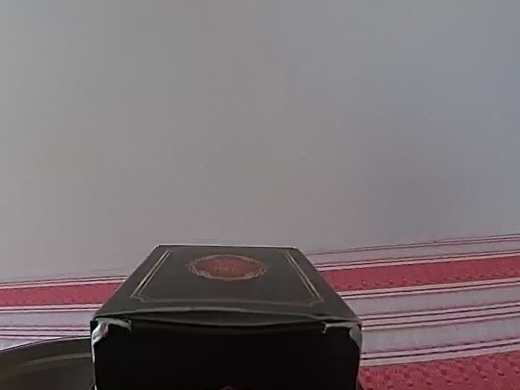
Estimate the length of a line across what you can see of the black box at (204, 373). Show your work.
Real size ≈ 5.2 cm
Endpoints: (94, 373), (357, 373)
Apparent size = 357 - 94 = 263 px
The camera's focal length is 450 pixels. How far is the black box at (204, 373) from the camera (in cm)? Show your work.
Distance = focal length × real size / apparent size = 450 × 5.2 / 263 = 8.9 cm
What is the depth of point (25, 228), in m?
0.498
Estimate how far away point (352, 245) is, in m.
0.477
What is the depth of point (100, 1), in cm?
39.2
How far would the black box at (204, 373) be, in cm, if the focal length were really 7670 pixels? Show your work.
Distance = focal length × real size / apparent size = 7670 × 5.2 / 263 = 151.7 cm
